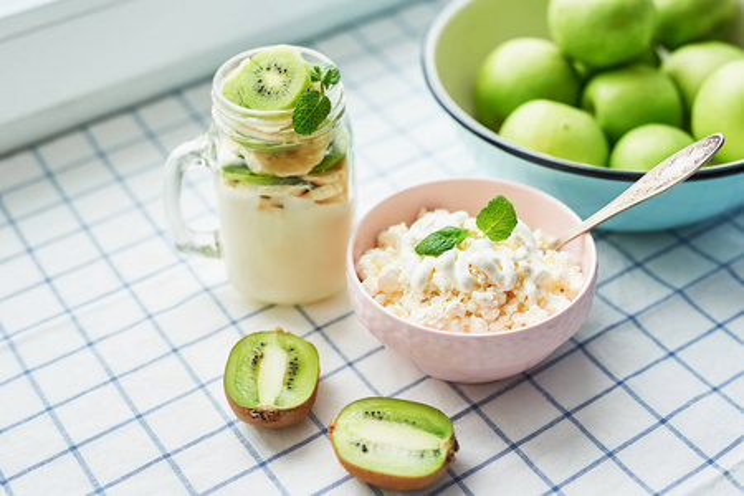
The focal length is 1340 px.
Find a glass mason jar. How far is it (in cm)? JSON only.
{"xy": [271, 195], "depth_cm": 66.5}
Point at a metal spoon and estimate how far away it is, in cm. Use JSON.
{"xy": [650, 184], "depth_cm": 66.1}
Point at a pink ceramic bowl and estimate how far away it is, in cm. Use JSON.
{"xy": [455, 344], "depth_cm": 62.3}
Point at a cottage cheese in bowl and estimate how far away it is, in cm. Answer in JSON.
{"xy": [470, 276], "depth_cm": 62.8}
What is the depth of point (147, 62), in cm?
85.2
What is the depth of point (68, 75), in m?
0.824
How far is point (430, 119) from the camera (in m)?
0.853
